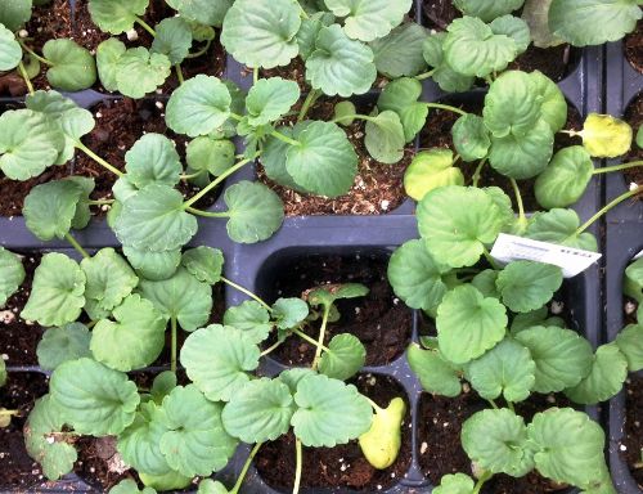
| the round scalloped leaf near (x=194, y=434) z distance from camera | 42 cm. |
| real distance the white plastic tag near (x=543, y=254) to the green stem near (x=247, y=293) | 11 cm. |
| the spot at pixel (x=351, y=8) camera depth | 44 cm. |
| distance between the spot at pixel (x=351, y=8) and the round scalloped leaf near (x=194, y=434) | 16 cm. |
| depth to the white plastic tag | 42 cm. |
